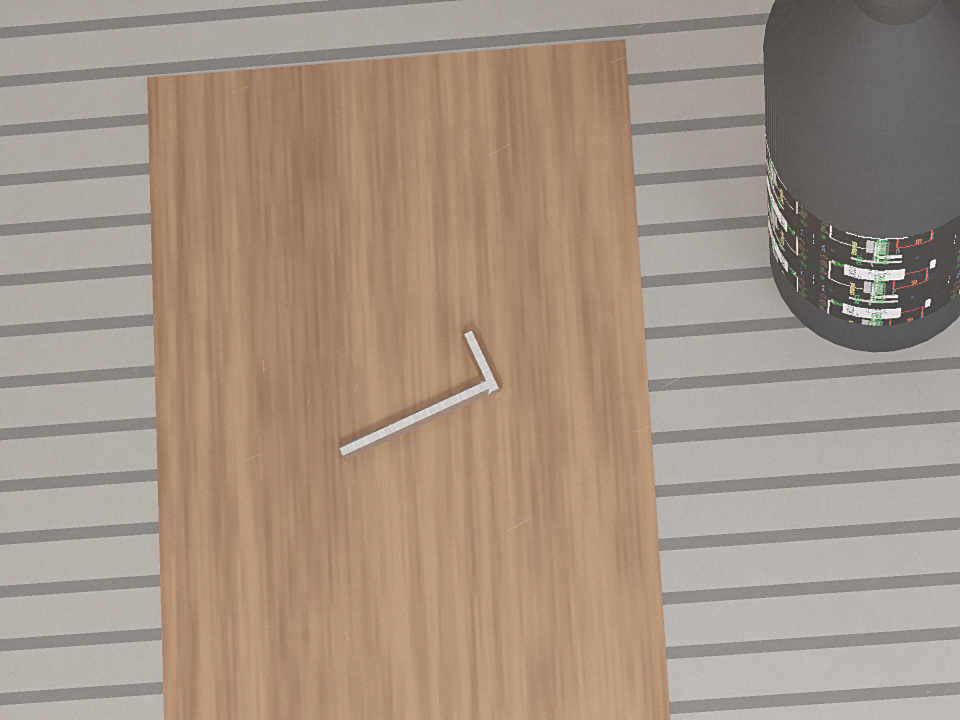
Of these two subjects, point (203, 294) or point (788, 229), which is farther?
point (203, 294)

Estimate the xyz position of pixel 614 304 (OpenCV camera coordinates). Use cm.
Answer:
(5.5, -2.3, 140.8)

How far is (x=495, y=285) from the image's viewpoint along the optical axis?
1.415 m

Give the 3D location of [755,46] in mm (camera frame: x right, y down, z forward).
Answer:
(115, -131, 1433)

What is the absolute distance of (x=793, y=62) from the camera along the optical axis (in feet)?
3.826

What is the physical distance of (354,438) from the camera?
140.3 cm

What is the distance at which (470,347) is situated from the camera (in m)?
1.403

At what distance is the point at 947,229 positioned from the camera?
125.2cm

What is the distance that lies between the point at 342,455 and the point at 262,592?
2.53 inches

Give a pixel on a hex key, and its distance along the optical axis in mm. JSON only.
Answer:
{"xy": [436, 408], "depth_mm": 1397}

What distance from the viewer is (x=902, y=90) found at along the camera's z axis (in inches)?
45.02

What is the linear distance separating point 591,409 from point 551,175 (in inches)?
4.01

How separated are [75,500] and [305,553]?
0.323ft

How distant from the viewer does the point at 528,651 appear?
137.3 cm

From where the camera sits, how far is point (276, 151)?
143.9cm

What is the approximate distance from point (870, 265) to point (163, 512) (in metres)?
0.316

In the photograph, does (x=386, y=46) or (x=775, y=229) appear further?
(x=386, y=46)

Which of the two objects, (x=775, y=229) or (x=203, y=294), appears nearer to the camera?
(x=775, y=229)
